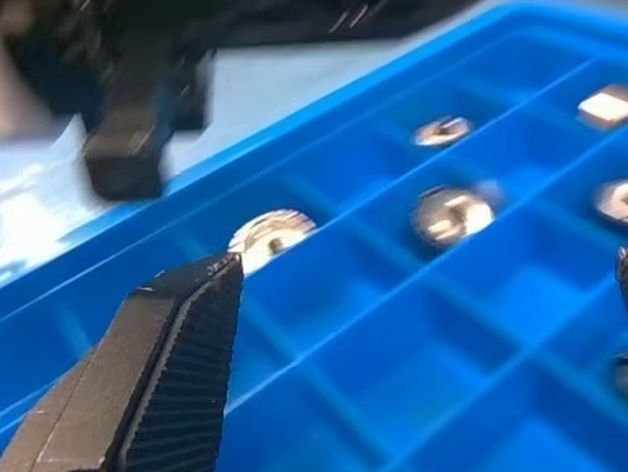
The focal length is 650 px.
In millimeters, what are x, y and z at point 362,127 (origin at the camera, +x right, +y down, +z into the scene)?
(25, -56, 329)

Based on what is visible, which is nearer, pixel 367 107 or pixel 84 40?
pixel 84 40

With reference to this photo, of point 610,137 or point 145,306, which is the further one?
point 610,137

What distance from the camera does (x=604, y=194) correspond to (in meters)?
0.276

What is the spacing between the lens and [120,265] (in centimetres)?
27.9

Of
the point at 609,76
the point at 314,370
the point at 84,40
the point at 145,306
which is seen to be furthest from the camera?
the point at 609,76

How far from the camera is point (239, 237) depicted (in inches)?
11.43

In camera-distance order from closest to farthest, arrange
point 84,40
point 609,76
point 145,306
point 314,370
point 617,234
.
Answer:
point 145,306 → point 84,40 → point 314,370 → point 617,234 → point 609,76

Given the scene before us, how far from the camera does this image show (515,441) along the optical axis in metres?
0.217

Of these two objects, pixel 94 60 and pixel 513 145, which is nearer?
pixel 94 60

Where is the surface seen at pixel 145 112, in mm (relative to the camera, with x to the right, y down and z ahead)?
(-34, -25, 132)

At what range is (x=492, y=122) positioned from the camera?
304 mm

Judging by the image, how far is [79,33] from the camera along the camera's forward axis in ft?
0.440

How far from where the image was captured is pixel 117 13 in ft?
0.446

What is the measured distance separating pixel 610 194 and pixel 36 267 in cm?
23.9

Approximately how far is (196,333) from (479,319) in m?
0.166

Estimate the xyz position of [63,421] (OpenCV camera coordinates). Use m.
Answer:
(-0.025, 0.018, 0.066)

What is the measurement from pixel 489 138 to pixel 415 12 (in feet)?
0.551

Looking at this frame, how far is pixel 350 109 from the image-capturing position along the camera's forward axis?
32.3 centimetres

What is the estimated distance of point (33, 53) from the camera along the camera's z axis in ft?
0.444

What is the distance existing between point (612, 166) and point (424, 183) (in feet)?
0.276

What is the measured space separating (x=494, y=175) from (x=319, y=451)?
0.158 meters
